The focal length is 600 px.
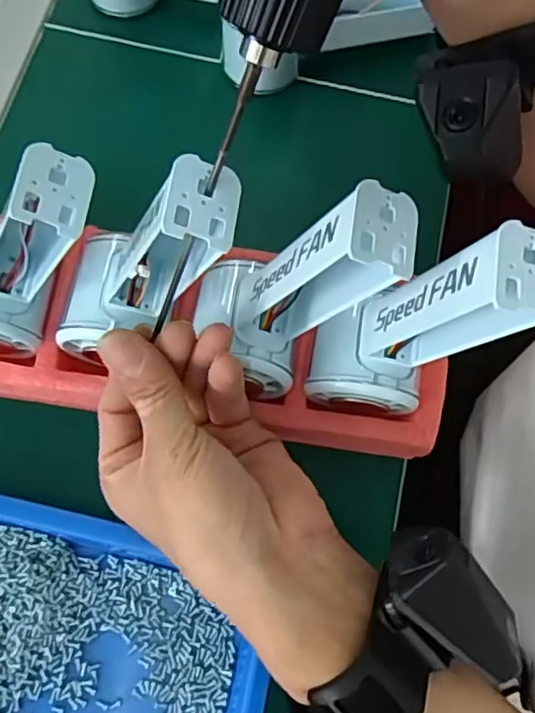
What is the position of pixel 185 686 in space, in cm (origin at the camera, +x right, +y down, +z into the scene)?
(-4.1, 16.4, 30.0)

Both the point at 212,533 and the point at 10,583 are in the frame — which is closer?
the point at 212,533

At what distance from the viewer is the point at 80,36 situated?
0.421 m

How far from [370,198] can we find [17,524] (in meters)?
0.232

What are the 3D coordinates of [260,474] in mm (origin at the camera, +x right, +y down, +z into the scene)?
(-3, 51, 262)

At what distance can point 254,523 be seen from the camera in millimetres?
237

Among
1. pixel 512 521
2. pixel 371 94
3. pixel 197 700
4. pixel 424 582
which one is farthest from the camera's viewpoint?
pixel 371 94

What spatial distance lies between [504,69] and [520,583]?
0.245 metres

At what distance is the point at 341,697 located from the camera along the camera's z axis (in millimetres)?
233

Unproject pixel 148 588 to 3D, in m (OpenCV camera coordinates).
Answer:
(-0.061, 0.120, 0.311)

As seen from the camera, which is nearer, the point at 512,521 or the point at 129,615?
the point at 129,615

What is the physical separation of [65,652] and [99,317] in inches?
6.63

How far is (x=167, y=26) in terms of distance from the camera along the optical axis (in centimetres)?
42.2

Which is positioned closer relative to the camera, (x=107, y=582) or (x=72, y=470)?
(x=107, y=582)

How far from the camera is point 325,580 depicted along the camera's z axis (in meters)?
0.244

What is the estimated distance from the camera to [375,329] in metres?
0.279

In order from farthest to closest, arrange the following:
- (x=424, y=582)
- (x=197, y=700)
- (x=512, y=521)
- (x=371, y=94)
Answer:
(x=371, y=94) → (x=512, y=521) → (x=197, y=700) → (x=424, y=582)

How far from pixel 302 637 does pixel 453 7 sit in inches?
9.19

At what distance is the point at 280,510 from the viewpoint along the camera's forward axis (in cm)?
25.0

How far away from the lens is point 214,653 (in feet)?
1.003

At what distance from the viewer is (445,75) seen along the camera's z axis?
0.208 meters

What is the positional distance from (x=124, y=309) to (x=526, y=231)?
176 millimetres

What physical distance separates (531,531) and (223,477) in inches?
7.15
